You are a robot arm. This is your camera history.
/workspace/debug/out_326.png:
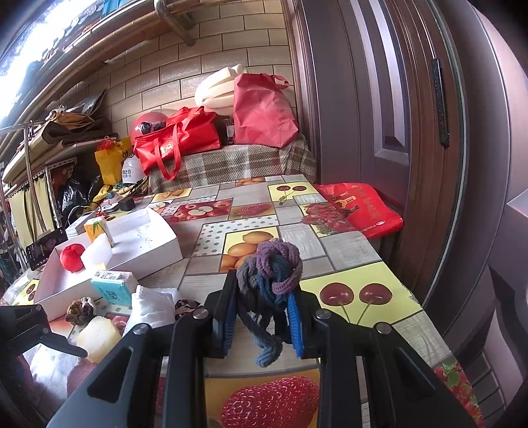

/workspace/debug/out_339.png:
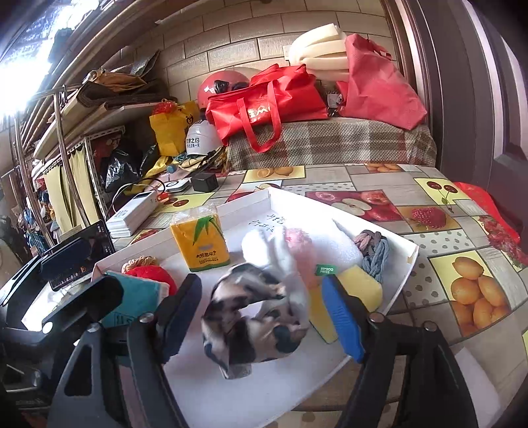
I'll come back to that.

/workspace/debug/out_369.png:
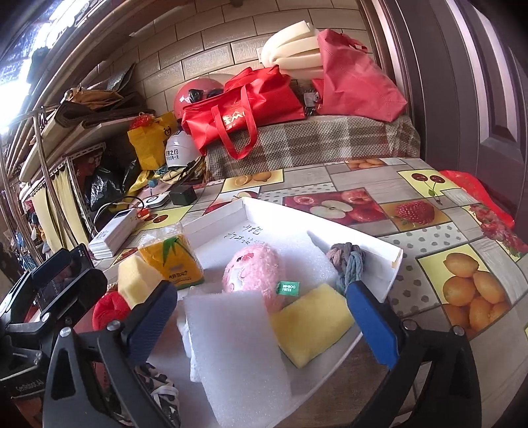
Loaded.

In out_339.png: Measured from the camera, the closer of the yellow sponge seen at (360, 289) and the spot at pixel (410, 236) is the yellow sponge seen at (360, 289).
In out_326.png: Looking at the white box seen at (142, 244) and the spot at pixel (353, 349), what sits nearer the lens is the spot at pixel (353, 349).
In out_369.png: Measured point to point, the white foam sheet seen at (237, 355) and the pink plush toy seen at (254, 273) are 0.069 m apart.
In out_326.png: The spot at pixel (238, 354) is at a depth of 0.161 m.
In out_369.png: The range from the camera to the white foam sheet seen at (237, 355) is 0.101 m.
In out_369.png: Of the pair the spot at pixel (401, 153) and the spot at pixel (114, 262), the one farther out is the spot at pixel (401, 153).
